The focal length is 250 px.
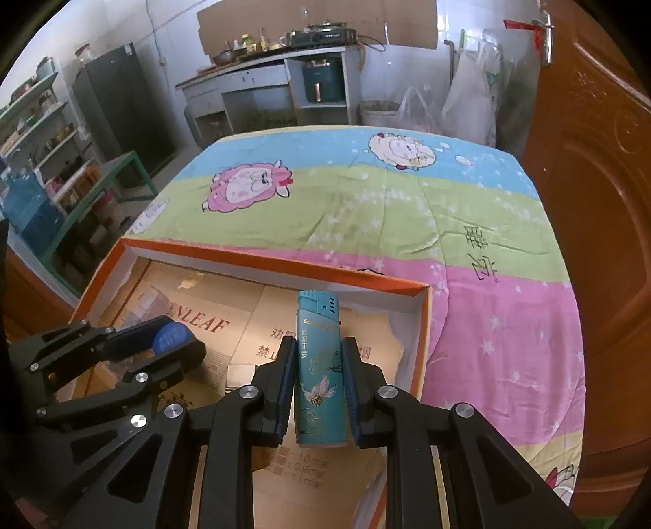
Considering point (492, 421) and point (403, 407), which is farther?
point (492, 421)

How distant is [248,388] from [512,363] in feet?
0.527

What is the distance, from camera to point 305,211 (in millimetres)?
230

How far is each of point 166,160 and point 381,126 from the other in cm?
216.5

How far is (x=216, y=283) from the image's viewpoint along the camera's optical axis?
19.1 centimetres

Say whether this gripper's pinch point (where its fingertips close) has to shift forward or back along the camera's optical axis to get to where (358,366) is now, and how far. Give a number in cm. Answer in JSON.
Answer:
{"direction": "back", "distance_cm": 3.4}

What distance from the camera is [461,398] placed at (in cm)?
12.1

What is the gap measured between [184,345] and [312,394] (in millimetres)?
77

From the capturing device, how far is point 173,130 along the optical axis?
1996 millimetres

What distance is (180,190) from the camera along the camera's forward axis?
1.020 ft

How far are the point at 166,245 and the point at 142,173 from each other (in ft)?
4.717

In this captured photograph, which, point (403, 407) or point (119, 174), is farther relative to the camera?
point (119, 174)

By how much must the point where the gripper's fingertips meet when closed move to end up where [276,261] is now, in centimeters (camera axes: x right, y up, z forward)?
(-2.9, 4.7, 2.7)

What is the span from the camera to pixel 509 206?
207 millimetres

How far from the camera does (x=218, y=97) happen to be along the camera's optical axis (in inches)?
48.51

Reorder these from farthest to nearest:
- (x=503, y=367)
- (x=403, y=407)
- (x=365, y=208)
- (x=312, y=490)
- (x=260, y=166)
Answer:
(x=260, y=166), (x=365, y=208), (x=503, y=367), (x=312, y=490), (x=403, y=407)

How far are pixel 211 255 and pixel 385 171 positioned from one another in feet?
0.656

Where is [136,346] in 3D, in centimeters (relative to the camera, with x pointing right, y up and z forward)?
(-11.9, -4.4, 12.6)

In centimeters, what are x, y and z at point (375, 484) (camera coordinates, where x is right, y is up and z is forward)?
(2.9, -10.8, 9.7)

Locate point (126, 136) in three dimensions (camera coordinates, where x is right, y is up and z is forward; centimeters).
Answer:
(-180.7, 132.5, 152.3)

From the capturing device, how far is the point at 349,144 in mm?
302

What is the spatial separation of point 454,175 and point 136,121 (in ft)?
8.828

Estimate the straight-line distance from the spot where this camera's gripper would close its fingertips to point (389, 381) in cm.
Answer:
4.4

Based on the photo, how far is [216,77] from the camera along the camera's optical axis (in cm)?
109.6

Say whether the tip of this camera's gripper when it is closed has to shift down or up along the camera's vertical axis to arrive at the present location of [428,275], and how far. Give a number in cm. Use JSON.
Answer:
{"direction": "up", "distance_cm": 3.9}

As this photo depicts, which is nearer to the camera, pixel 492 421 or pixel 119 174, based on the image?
pixel 492 421

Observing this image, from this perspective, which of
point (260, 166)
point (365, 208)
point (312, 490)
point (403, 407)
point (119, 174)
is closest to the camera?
point (403, 407)
